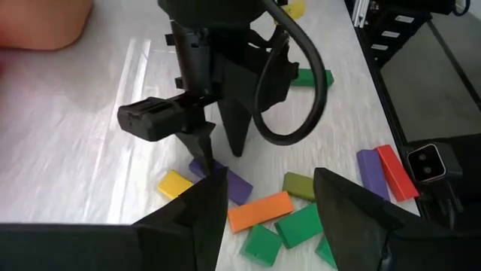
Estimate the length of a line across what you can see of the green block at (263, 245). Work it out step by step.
Physical size ≈ 3.3 cm
Edges: (246, 237), (277, 253)
Size in the image = √((277 - 246)² + (253 - 237)²) = 35 px
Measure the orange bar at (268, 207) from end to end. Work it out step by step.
Physical size ≈ 7.2 cm
Edges: (230, 221), (290, 200)
Size in the image = √((290 - 230)² + (221 - 200)²) = 64 px
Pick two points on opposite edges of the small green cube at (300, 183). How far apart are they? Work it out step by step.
Physical size ≈ 2.6 cm
Edges: (297, 196), (302, 175)
Size in the image = √((302 - 297)² + (196 - 175)²) = 22 px
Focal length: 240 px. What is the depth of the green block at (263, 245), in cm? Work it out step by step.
Distance = focal length × physical size / size in the image = 240 × 3.3 / 35 = 22.6 cm
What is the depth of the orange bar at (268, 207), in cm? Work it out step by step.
Distance = focal length × physical size / size in the image = 240 × 7.2 / 64 = 27.0 cm
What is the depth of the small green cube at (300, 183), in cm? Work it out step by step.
Distance = focal length × physical size / size in the image = 240 × 2.6 / 22 = 28.4 cm
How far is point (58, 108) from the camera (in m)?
0.293
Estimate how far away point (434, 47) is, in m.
2.015
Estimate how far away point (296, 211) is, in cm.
28.6
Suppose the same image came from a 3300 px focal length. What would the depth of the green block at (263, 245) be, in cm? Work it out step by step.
Distance = focal length × physical size / size in the image = 3300 × 3.3 / 35 = 311.1 cm
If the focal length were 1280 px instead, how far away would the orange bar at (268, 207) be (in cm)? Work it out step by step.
Distance = focal length × physical size / size in the image = 1280 × 7.2 / 64 = 144.0 cm
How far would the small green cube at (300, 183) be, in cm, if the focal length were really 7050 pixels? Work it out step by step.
Distance = focal length × physical size / size in the image = 7050 × 2.6 / 22 = 833.2 cm
